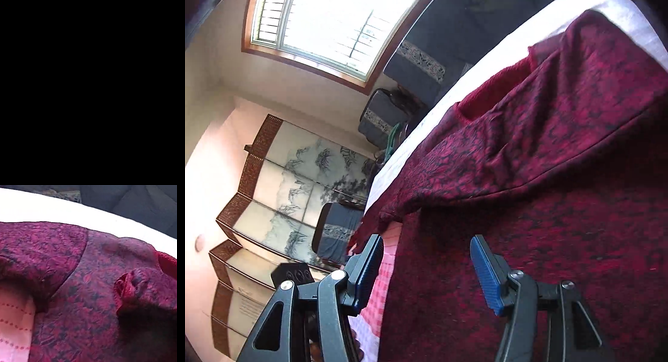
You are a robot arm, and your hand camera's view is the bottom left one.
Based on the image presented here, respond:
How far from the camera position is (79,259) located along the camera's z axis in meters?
0.270

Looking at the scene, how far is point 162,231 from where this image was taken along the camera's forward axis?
1.128 meters

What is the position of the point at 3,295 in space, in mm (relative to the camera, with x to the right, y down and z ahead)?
(-94, 19, 207)

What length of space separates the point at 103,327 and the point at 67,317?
0.126 feet

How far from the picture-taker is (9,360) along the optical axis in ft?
0.516

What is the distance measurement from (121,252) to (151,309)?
14.2cm

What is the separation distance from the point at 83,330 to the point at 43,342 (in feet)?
0.134

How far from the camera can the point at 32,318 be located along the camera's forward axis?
0.651ft

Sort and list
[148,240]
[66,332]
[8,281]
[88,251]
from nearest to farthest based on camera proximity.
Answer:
[66,332]
[8,281]
[88,251]
[148,240]

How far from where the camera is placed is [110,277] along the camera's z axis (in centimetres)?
26.7

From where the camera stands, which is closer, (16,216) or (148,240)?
(16,216)

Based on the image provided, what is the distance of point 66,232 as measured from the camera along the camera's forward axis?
0.313 metres

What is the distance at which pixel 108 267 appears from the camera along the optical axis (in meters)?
0.283

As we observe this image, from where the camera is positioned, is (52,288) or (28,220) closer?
(52,288)

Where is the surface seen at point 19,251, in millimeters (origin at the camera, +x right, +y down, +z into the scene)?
(-79, -28, 220)

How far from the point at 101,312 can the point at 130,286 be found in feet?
0.137

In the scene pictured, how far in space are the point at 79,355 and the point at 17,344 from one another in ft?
0.198

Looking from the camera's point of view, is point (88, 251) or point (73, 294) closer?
point (73, 294)

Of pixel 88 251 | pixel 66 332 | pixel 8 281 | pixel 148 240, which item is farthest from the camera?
pixel 148 240

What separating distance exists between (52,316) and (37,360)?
50mm

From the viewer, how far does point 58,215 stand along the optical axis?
396 millimetres

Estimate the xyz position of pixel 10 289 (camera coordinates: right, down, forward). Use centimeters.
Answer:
(-8.8, 1.3, 21.5)

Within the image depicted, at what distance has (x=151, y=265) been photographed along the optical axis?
32.9cm
